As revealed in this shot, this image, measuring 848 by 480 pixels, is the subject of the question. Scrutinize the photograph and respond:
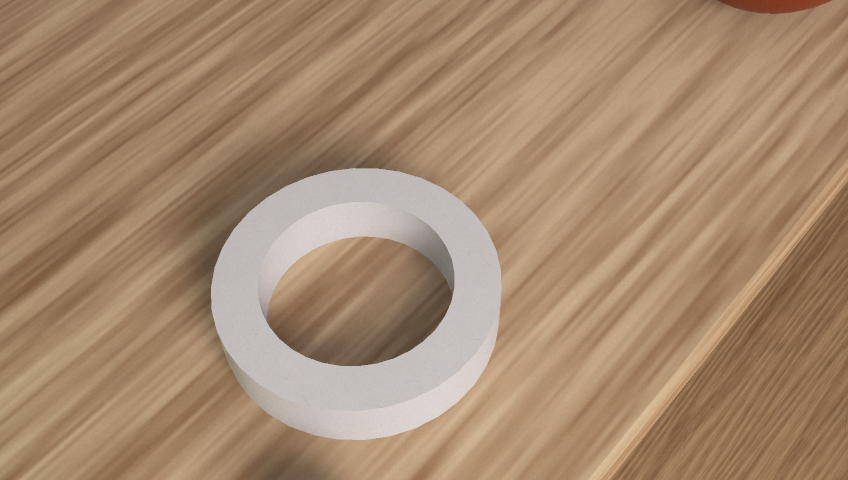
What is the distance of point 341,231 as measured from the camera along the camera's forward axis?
42.5cm

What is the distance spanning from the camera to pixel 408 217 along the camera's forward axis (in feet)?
1.345

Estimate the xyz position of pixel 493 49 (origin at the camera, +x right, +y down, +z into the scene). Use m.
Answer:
(0.034, -0.094, 0.496)

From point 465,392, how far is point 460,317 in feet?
0.098

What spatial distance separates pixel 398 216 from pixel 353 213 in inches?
0.75

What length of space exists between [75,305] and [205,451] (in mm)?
89

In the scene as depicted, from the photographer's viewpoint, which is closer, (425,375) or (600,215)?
(425,375)

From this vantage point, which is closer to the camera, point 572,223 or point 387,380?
point 387,380

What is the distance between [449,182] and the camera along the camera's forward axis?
17.58 inches

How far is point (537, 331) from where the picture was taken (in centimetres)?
40.1

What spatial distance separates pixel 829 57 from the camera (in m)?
0.488

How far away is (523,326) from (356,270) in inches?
2.89

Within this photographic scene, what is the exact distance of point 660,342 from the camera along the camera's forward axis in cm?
39.7

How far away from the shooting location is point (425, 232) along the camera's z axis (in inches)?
16.11

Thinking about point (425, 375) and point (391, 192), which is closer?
point (425, 375)

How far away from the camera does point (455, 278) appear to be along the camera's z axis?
0.388 metres

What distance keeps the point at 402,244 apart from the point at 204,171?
0.099m

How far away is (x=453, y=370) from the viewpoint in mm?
364

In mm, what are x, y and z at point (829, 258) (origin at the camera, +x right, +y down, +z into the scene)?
(479, 22, 1189)

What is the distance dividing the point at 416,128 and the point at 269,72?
0.266 ft

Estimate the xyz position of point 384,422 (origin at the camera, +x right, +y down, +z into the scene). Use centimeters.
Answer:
(-1.4, 6.6, 36.6)
